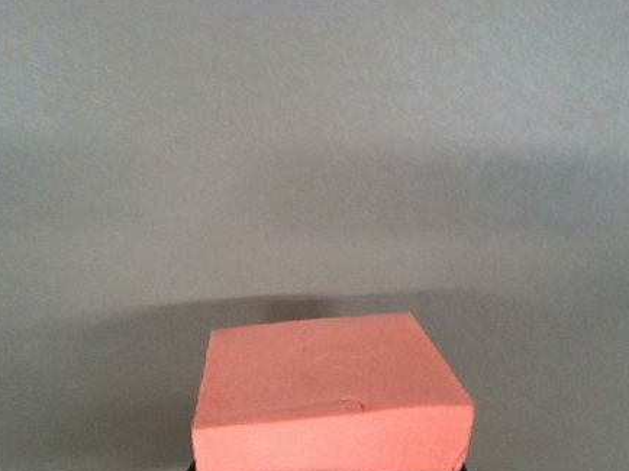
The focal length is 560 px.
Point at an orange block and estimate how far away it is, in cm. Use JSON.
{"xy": [331, 429], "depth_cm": 12.3}
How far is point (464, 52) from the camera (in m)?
0.210
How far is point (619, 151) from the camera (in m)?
0.233
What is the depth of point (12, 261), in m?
0.194
